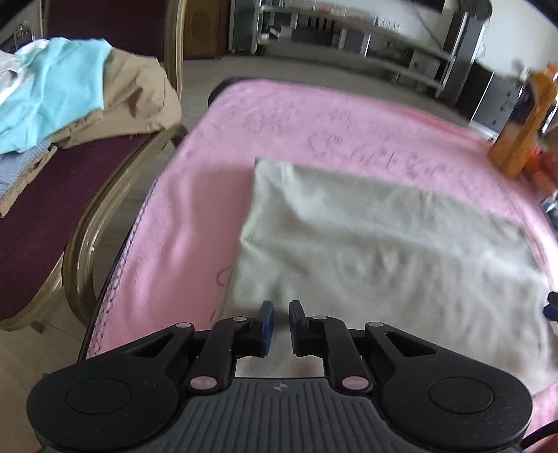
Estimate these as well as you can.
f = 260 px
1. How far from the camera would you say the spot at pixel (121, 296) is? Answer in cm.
I'd estimate 17.0 centimeters.
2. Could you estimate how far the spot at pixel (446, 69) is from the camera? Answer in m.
I'd say 1.472 meters.
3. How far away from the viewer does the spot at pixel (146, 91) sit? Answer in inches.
The camera is 8.7 inches from the spot at pixel (146, 91).
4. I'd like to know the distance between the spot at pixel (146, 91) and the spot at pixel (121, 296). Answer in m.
Estimated: 0.217 meters.
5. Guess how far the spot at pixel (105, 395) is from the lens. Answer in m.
Its depth is about 0.046 meters.
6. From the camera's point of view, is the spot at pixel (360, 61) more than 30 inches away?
yes
